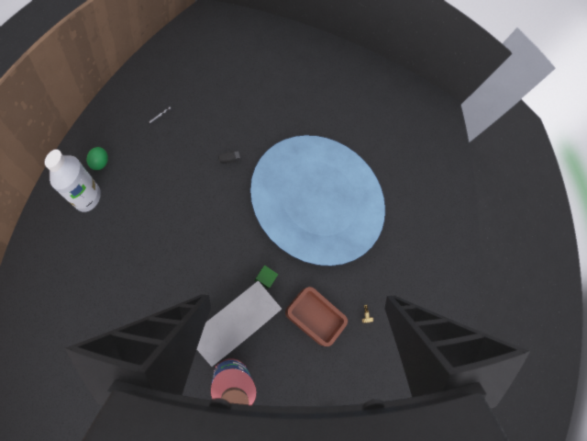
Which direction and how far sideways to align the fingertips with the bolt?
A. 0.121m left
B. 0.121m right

B

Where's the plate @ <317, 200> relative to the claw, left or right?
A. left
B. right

B

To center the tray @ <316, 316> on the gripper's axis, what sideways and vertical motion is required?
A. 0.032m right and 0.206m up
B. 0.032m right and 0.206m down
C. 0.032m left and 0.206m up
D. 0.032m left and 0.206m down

B

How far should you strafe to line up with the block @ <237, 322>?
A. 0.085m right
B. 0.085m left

B

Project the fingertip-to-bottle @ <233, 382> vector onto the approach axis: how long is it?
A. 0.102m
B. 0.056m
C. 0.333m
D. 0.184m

A

